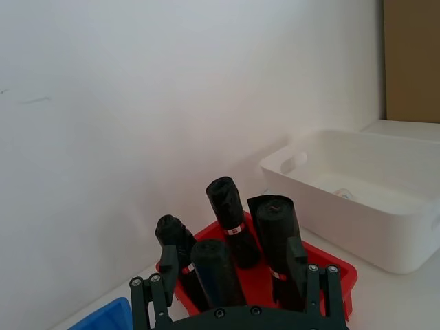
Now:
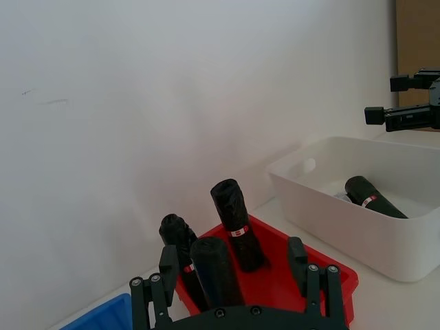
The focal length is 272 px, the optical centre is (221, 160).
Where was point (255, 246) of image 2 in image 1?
[252, 243]
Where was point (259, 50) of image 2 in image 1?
[250, 43]
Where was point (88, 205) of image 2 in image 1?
[78, 208]
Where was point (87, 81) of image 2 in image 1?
[73, 78]
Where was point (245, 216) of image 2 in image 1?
[241, 213]
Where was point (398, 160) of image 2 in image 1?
[389, 153]
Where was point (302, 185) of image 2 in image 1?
[297, 181]
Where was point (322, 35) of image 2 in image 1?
[311, 27]
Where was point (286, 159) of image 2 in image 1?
[279, 154]
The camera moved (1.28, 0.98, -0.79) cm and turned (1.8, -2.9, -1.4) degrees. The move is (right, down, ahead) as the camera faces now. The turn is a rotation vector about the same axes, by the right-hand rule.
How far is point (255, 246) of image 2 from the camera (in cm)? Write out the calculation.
Same point in image 1: (252, 243)
Lens distortion: small
Corrected for the turn = (252, 243) rotated by (-1.8, 2.9, 1.4) degrees = (264, 254)
Parallax in x = 264 - 255 = 9 px, too small to triangulate
Depth by eye ≈ 44.0 cm
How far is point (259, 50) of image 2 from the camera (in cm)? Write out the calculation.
Same point in image 1: (250, 43)
Lens distortion: small
Corrected for the turn = (250, 43) rotated by (-1.8, 2.9, 1.4) degrees = (266, 53)
Parallax in x = 266 - 259 = 7 px, too small to triangulate
Depth by eye ≈ 57.4 cm
